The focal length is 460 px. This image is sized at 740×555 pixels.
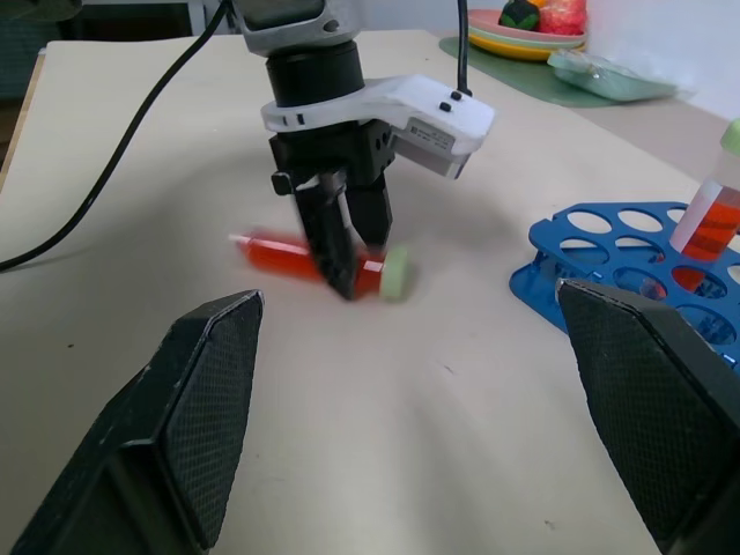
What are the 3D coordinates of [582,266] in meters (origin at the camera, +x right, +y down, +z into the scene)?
(0.123, -0.004, 0.258)

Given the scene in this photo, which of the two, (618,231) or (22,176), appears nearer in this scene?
(618,231)

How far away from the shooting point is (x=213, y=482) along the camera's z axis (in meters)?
0.069

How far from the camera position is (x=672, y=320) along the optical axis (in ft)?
0.237

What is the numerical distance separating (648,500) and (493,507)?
0.141 m

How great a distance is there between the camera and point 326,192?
0.240 m

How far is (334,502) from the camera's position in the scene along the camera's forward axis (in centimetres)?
19.3

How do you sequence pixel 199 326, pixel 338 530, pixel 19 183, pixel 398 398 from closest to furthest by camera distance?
pixel 199 326 → pixel 338 530 → pixel 398 398 → pixel 19 183

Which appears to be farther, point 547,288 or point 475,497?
point 547,288

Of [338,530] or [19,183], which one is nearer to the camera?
[338,530]

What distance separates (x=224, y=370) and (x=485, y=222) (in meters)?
0.307

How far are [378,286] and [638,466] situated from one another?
210 millimetres

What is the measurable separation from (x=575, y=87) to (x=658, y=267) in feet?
1.525

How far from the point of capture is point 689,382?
6.2 centimetres

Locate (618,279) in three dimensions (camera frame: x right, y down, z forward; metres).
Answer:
(0.145, 0.003, 0.260)

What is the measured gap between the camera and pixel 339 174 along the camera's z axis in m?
0.243

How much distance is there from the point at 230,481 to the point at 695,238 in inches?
11.33

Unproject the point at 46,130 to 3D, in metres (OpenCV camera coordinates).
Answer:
(-0.307, -0.139, 0.441)

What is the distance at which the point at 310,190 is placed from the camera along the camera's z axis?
241mm

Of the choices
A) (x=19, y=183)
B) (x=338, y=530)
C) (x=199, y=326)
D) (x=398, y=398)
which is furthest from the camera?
(x=19, y=183)

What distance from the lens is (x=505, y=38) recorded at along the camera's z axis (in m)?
0.673

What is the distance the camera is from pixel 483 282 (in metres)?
0.304

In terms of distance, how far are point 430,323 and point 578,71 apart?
47.8cm
